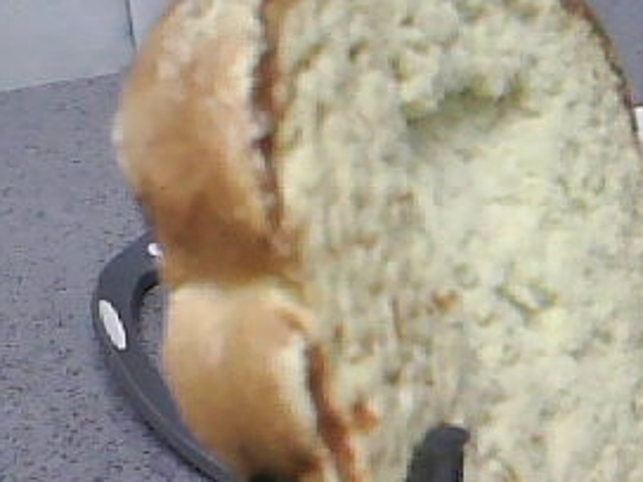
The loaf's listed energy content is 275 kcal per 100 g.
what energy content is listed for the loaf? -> The loaf is listed at 275 kcal per 100 g.
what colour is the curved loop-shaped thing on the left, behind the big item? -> It's dark grey, close to black, with a couple of whitish spots.
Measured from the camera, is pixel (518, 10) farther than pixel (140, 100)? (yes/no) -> Yes.
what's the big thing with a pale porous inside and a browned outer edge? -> A cut piece of bread
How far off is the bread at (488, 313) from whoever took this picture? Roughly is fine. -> 142 mm.
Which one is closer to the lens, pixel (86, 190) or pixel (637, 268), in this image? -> Pixel (637, 268).
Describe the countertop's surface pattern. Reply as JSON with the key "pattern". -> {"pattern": "speckled"}
